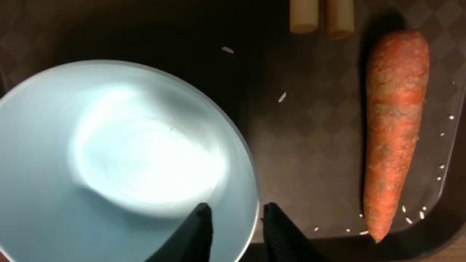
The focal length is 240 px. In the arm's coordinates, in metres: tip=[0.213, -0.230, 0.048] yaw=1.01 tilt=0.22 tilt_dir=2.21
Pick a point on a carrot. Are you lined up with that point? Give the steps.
Carrot: at (398, 62)
Where the gripper would land: (227, 170)
Gap right in the picture: about 0.082 m
Gap up in the picture: about 0.061 m
Picture right, in the arm's axes = (cos(yaw), sin(yaw)) = (cos(1.01), sin(1.01)) = (0.532, 0.847)
Picture up, in the arm's axes = (-sin(yaw), cos(yaw)) = (-0.847, 0.532)
Move = gap right * picture right + gap up * picture up = 0.082 * (0.532, 0.847) + 0.061 * (-0.847, 0.532) = (-0.008, 0.102) m
Goal = tip + move = (0.213, -0.230) + (-0.008, 0.102) = (0.205, -0.128) m
Length of the move = sqrt((-0.008)^2 + 0.102^2) = 0.102 m
Lined up (within 0.02 m)? 0.102 >= 0.02, so no
